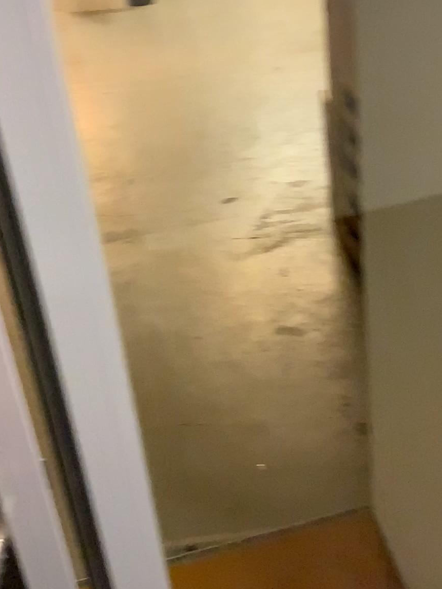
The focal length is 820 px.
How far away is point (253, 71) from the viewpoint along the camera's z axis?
9.53 ft

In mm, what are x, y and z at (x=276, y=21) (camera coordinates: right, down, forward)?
(195, -956, 2794)

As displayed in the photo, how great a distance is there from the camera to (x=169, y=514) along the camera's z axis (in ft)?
8.08

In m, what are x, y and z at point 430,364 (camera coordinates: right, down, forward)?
(0.37, 0.12, 1.44)

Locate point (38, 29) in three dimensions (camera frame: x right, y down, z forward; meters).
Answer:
(-0.14, -0.21, 0.63)

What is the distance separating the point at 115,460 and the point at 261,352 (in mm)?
2202

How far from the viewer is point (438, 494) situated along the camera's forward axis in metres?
1.56

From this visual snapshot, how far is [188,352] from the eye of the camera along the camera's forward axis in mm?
3140

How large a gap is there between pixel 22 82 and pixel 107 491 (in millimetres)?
428

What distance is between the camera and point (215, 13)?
2766 millimetres

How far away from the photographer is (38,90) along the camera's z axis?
653 mm

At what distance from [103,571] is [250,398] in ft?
6.54

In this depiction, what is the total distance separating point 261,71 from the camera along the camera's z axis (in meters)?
2.90

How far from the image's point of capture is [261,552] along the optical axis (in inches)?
87.6

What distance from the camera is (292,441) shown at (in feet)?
8.77
